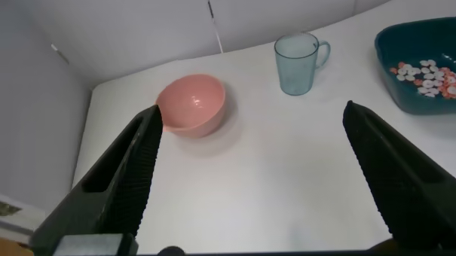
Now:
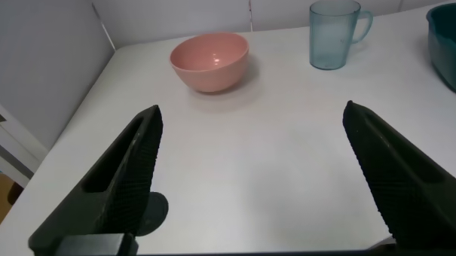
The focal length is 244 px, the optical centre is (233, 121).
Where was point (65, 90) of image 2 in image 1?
[61, 154]
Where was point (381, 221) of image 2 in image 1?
[352, 243]
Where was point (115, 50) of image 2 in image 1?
[92, 89]
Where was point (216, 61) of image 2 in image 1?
[197, 102]
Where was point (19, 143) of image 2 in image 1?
[37, 220]
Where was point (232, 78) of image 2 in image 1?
[216, 123]
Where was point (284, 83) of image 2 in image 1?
[262, 115]
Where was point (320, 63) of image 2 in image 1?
[290, 89]
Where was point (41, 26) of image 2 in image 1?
[22, 103]
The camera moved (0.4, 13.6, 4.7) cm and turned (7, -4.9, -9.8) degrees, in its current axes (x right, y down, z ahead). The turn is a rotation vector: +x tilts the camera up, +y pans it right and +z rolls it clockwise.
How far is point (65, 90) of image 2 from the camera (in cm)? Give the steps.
Same point in image 1: (61, 154)
Lens distortion: small
Corrected for the turn = (61, 154) rotated by (-7, 4.9, 9.8) degrees = (83, 155)
Shift in y = 155 - 90 = 65 px
Pixels from centre = 155 - 121 = 34 px
Depth = (focal length * move down - pixels from centre * move ahead) / shift = (244 * 13.6 - 34 * 4.7) / 65 = (3318.4 - 159.8) / 65 = 3158.6 / 65 = 48.6 cm
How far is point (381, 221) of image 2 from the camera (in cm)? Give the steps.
Same point in image 1: (352, 243)
Lens distortion: small
Corrected for the turn = (352, 243) rotated by (-7, 4.9, 9.8) degrees = (361, 313)
Shift in y = 313 - 221 = 92 px
Pixels from centre = 313 - 121 = 192 px
Depth = (focal length * move down - pixels from centre * move ahead) / shift = (244 * 13.6 - 192 * 4.7) / 92 = (3318.4 - 902.4) / 92 = 2416 / 92 = 26.3 cm
